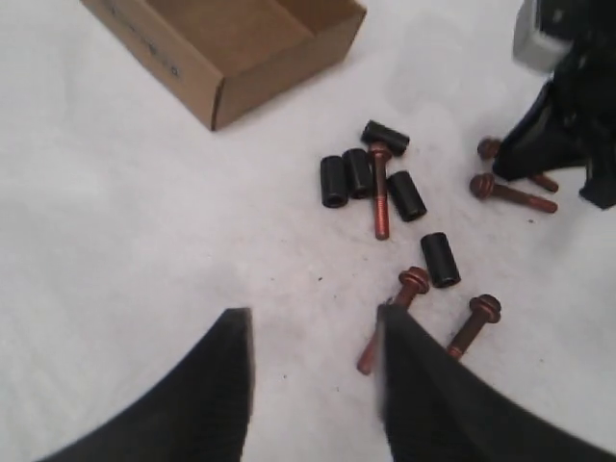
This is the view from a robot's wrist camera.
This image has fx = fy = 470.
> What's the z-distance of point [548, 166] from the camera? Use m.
0.322 m.
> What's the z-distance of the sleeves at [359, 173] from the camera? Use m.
0.320 m.
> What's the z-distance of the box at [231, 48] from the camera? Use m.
0.365 m.
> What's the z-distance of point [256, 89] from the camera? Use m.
0.324 m.
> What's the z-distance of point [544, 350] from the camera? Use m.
0.305 m.
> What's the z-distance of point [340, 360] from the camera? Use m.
0.264 m.
